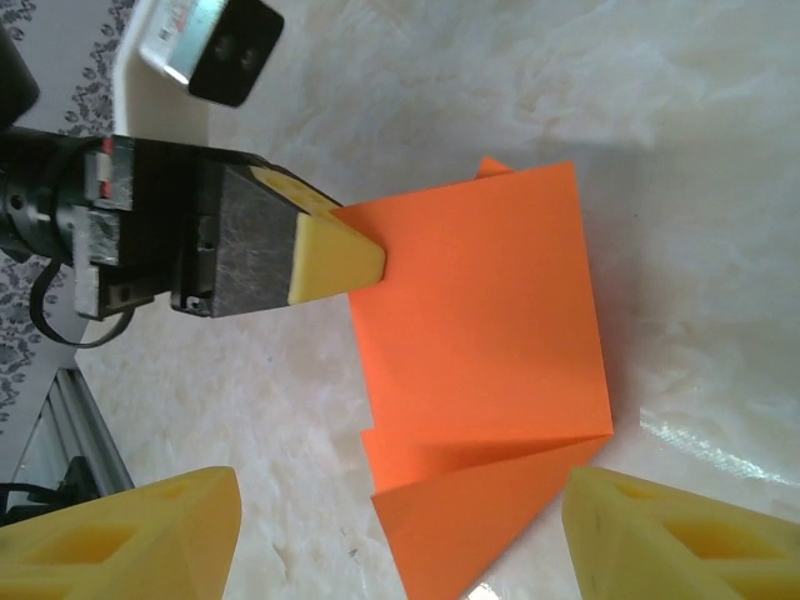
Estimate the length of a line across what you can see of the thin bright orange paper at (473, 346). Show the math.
Real size ≈ 14.1 cm
Edge pixels: (450, 185), (504, 549)
Size in the image = √((504 − 450)² + (549 − 185)²) = 368 px
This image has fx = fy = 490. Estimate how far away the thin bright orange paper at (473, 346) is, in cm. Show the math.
Distance from the camera = focal length × real size / size in the image = 490 × 14.1 / 368 = 18.8 cm
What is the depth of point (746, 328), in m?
0.168
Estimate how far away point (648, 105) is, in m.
0.213
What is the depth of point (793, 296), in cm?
16.2
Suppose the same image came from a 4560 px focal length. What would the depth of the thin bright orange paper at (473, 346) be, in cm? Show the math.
Distance from the camera = focal length × real size / size in the image = 4560 × 14.1 / 368 = 174.7 cm
